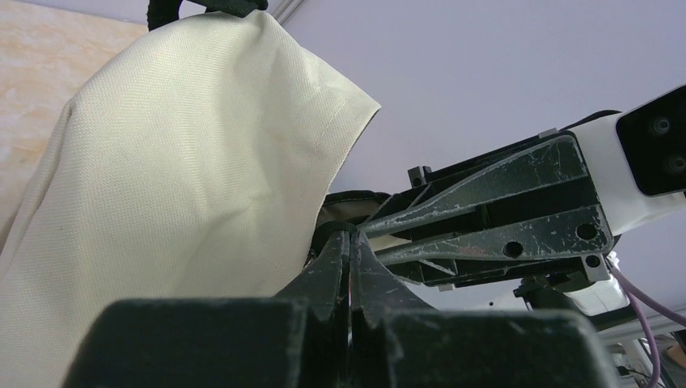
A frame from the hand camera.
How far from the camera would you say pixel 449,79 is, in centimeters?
76.5 centimeters

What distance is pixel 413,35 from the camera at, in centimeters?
77.6 centimeters

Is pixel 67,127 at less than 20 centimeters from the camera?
Yes

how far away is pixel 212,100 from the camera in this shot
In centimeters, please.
18.4 centimeters

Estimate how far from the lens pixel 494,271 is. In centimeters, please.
18.8 centimeters

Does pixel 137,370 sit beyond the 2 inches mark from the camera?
No

